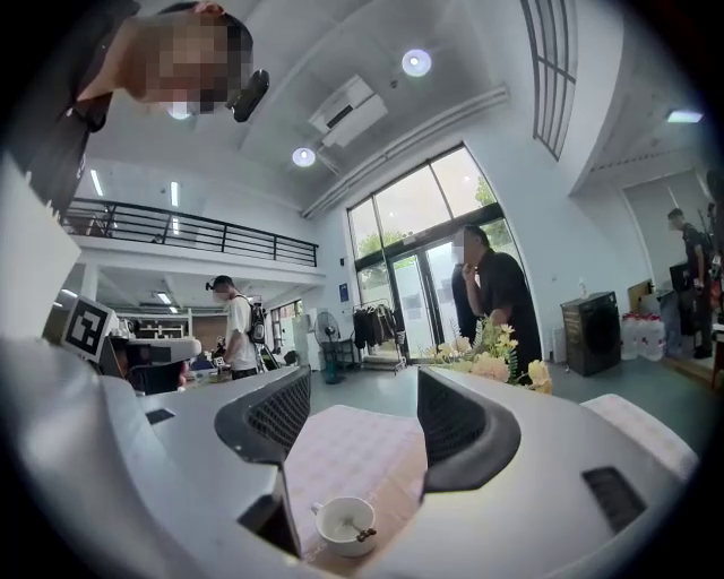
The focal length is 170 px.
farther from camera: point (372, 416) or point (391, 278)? Point (391, 278) is the farther one.
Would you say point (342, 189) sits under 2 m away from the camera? no
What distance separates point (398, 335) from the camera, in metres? 3.1 m from the camera.
